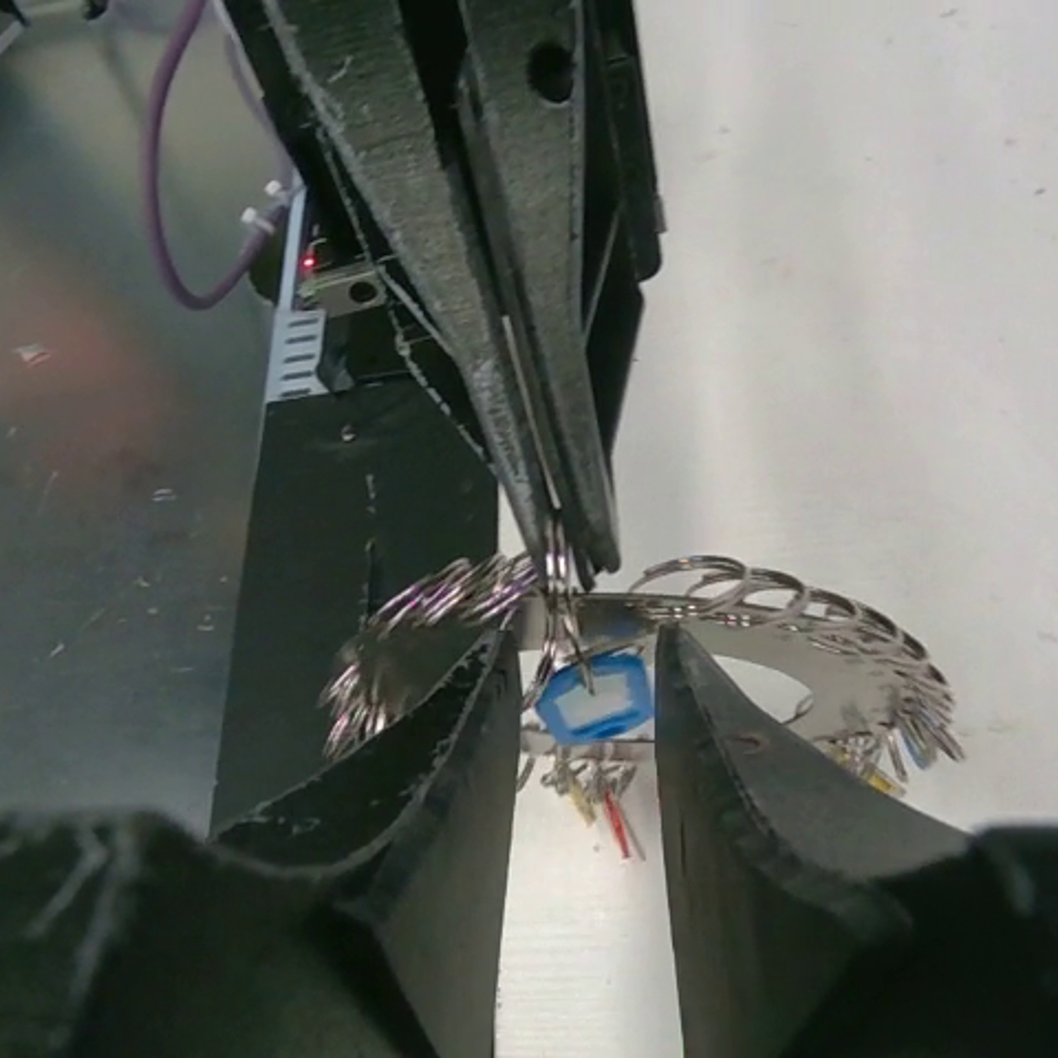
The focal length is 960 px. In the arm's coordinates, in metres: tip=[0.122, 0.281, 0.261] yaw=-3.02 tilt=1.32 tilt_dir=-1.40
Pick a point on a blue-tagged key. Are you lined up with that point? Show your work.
Blue-tagged key: at (596, 695)
Spot straight below the gripper: (611, 690)
Gap right in the image ≈ -0.003 m
Gap up in the image ≈ -0.001 m
Image right, in the arm's axes = (cos(yaw), sin(yaw)) = (cos(-3.02), sin(-3.02)) = (-0.993, -0.121)
Image up, in the arm's axes = (-sin(yaw), cos(yaw)) = (0.121, -0.993)
Move = gap right × image right + gap up × image up = -0.003 × (-0.993, -0.121) + (-0.001) × (0.121, -0.993) = (0.003, 0.001) m
New position = tip + move = (0.122, 0.281) + (0.003, 0.001) = (0.125, 0.282) m
Distance to move = √(0.003² + 0.001²) = 0.003 m
Lined up (within 0.02 m)? 0.003 < 0.02, so yes
